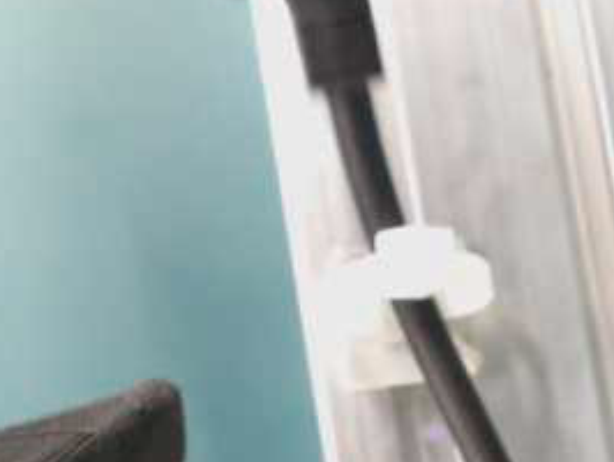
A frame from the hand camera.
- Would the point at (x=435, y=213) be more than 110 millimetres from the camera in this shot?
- yes
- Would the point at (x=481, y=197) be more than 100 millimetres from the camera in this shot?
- yes
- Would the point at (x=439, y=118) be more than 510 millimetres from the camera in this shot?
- no
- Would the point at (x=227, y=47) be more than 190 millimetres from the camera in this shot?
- yes
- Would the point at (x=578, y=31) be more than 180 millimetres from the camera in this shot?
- yes
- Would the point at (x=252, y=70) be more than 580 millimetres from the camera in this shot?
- no
